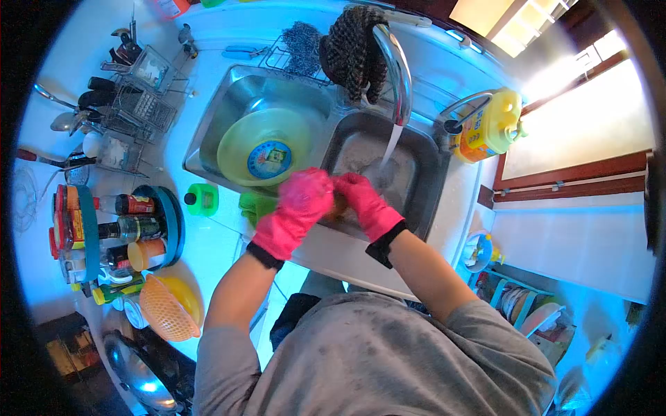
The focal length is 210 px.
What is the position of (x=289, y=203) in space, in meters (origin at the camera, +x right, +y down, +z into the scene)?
(-0.080, 0.002, 0.349)

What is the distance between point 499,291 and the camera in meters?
0.93

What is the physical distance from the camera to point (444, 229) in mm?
496

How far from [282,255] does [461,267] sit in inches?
44.02

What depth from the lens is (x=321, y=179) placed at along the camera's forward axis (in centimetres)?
36.0

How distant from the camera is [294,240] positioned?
0.34 m

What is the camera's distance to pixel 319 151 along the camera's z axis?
0.56 m

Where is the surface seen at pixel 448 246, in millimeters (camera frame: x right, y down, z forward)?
(286, 113, 493)

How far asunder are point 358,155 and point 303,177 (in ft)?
1.21

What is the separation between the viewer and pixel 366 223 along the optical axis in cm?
39.5

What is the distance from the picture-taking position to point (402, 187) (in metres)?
0.69

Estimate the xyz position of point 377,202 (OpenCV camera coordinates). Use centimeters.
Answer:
(7.5, 0.0, 39.8)

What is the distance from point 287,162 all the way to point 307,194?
14.79 inches

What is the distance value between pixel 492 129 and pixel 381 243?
32.6 centimetres

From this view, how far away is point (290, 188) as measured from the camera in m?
0.35

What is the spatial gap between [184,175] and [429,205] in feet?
2.31

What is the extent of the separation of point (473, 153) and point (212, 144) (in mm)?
738

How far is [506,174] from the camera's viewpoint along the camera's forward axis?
48.12 inches
